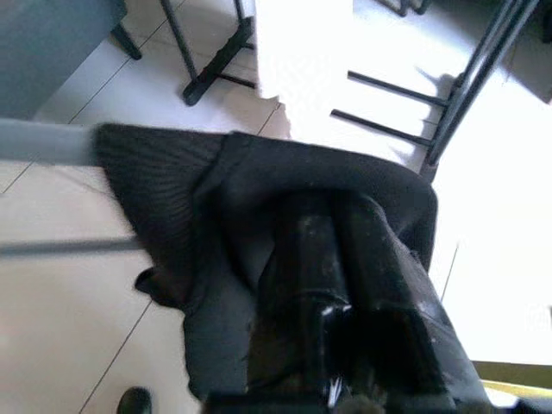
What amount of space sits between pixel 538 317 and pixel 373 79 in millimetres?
681

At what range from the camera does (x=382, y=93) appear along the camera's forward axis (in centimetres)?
94.7

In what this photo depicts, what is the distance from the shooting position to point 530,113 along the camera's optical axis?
35.62 inches

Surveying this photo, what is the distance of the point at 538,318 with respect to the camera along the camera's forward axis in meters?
0.70

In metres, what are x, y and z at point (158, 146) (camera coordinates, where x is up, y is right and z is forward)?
(0.011, -0.022, 0.067)

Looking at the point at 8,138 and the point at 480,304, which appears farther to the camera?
the point at 480,304

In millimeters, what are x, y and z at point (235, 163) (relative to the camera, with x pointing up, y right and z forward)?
(9, -8, 73)

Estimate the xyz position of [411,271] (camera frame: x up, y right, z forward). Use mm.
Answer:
(-12, 25, 63)

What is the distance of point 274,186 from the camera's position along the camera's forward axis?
7.9cm

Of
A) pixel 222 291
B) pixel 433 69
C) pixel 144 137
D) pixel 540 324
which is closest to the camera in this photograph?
pixel 144 137

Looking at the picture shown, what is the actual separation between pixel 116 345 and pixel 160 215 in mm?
797

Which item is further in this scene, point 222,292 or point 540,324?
point 540,324

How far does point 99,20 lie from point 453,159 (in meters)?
0.96

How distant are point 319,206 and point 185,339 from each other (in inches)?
2.60

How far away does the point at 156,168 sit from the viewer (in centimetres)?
6.9

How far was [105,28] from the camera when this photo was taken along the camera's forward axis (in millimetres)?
904

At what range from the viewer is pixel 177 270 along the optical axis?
0.286ft

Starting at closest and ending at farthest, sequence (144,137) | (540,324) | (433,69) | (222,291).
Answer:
(144,137) → (222,291) → (540,324) → (433,69)

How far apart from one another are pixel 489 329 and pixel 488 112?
0.56 metres

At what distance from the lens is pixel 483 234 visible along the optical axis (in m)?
0.78

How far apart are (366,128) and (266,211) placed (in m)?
0.87

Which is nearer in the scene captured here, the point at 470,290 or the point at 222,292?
the point at 222,292

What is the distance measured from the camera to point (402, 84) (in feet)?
3.12
